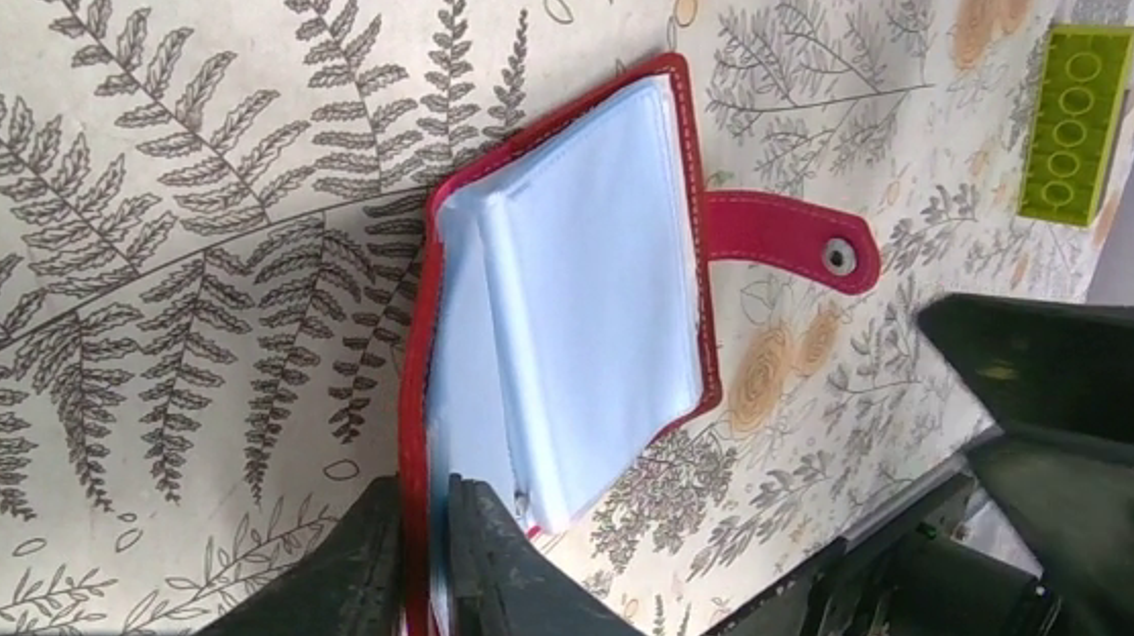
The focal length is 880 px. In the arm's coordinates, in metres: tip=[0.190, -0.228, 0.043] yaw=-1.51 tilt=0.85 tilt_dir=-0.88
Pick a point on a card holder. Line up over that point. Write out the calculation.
Card holder: at (561, 367)
Spot straight below the gripper: (307, 429)
Error right in the picture ≈ 0.058 m
Error up in the picture ≈ 0.002 m
Picture right, in the arm's axes = (cos(yaw), sin(yaw)) = (cos(-1.51), sin(-1.51)) = (0.061, -0.998)
Picture up, in the arm's axes = (-sin(yaw), cos(yaw)) = (0.998, 0.061)
Move = error right × picture right + error up × picture up = 0.058 × (0.061, -0.998) + 0.002 × (0.998, 0.061) = (0.006, -0.058) m
New position = tip + move = (0.190, -0.228) + (0.006, -0.058) = (0.196, -0.286) m
Length of the move = √(0.006² + (-0.058)²) = 0.058 m
Already lined up (within 0.02 m)? 0.058 ≥ 0.02, so no
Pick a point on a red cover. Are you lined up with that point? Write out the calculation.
Red cover: at (759, 227)
Spot straight below the gripper: (307, 429)
Error right in the picture ≈ 0.129 m
Error up in the picture ≈ 0.024 m
Picture right, in the arm's axes = (cos(yaw), sin(yaw)) = (cos(-1.51), sin(-1.51)) = (0.061, -0.998)
Picture up, in the arm's axes = (-sin(yaw), cos(yaw)) = (0.998, 0.061)
Move = error right × picture right + error up × picture up = 0.129 × (0.061, -0.998) + 0.024 × (0.998, 0.061) = (0.032, -0.127) m
New position = tip + move = (0.190, -0.228) + (0.032, -0.127) = (0.222, -0.355) m
Length of the move = √(0.032² + (-0.127)²) = 0.131 m
Lined up (within 0.02 m)? 0.131 ≥ 0.02, so no
